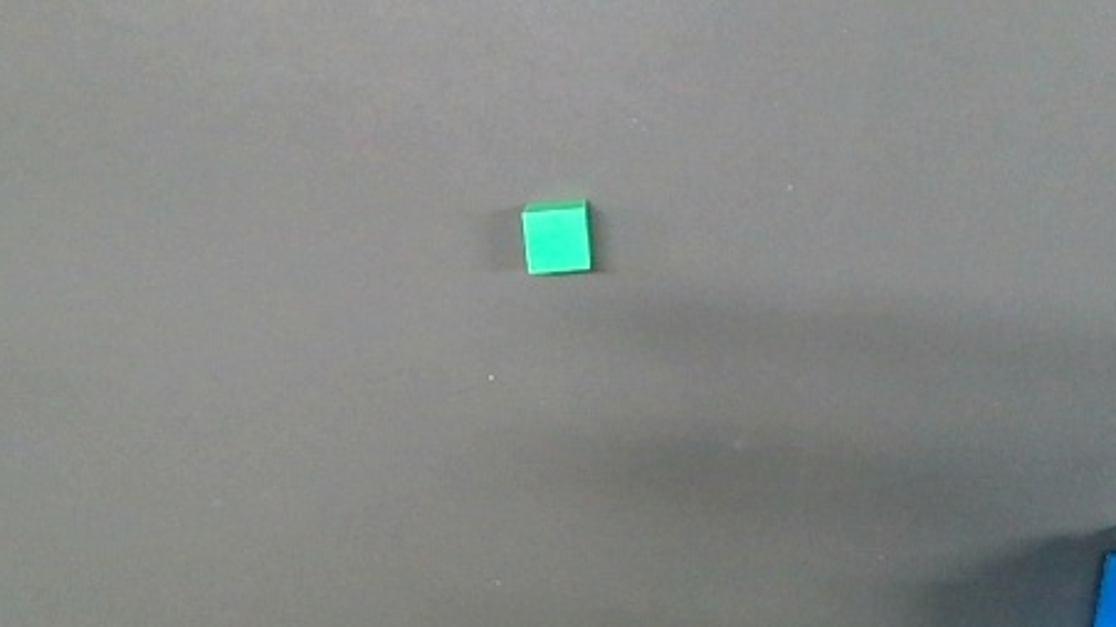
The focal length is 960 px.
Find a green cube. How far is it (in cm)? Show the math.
Position in the image: (554, 223)
Opposite edges: (554, 204), (559, 273)
Apparent size = √((559 − 554)² + (273 − 204)²) = 69 px
Real size ≈ 3.9 cm
Depth = focal length × real size ÷ apparent size = 960 × 3.9 ÷ 69 = 54.3 cm
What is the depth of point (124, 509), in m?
0.65
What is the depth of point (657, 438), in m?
0.60
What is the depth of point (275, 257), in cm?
58.8
